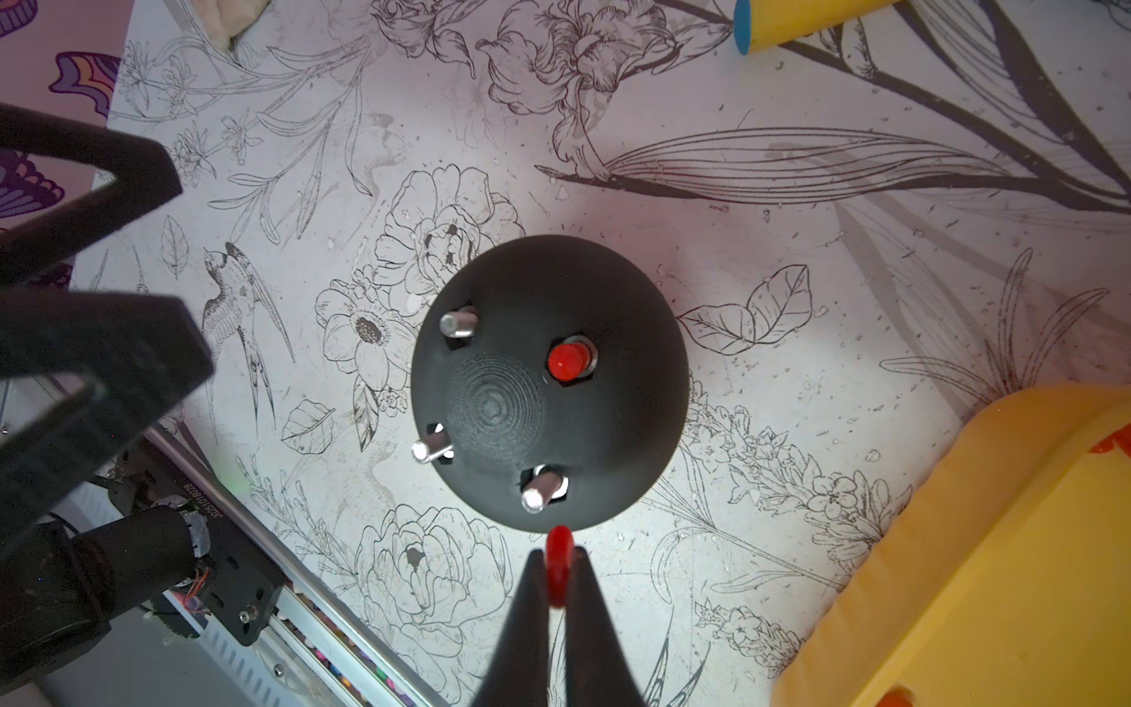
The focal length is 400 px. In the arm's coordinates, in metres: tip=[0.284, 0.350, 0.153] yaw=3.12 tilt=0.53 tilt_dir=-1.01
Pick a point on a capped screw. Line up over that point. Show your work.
Capped screw: pixel (570, 361)
Where the gripper would land: (557, 573)
Gap right in the image: about -0.003 m
Gap up in the image: about 0.046 m
Image right, in the arm's axes = (cos(yaw), sin(yaw)) = (cos(3.12), sin(3.12)) = (-1.000, 0.022)
Image up, in the arm's axes = (-sin(yaw), cos(yaw)) = (-0.022, -1.000)
Move = gap right * image right + gap up * image up = -0.003 * (-1.000, 0.022) + 0.046 * (-0.022, -1.000) = (0.002, -0.046) m
New position = tip + move = (0.284, 0.350) + (0.002, -0.046) = (0.286, 0.304) m
Length of the move = sqrt(0.002^2 + (-0.046)^2) = 0.046 m
Lined up to begin with (within 0.02 m)? 0.046 >= 0.02, so no
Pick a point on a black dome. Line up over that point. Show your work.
Black dome: pixel (612, 428)
Where the gripper would land: (557, 573)
Gap right in the image: about 0.006 m
Gap up in the image: about 0.026 m
Image right, in the arm's axes = (cos(yaw), sin(yaw)) = (cos(3.12), sin(3.12)) = (-1.000, 0.022)
Image up, in the arm's axes = (-sin(yaw), cos(yaw)) = (-0.022, -1.000)
Move = gap right * image right + gap up * image up = 0.006 * (-1.000, 0.022) + 0.026 * (-0.022, -1.000) = (-0.007, -0.026) m
New position = tip + move = (0.284, 0.350) + (-0.007, -0.026) = (0.277, 0.324) m
Length of the move = sqrt((-0.007)^2 + (-0.026)^2) = 0.027 m
Lined up to begin with (within 0.02 m)? 0.027 >= 0.02, so no
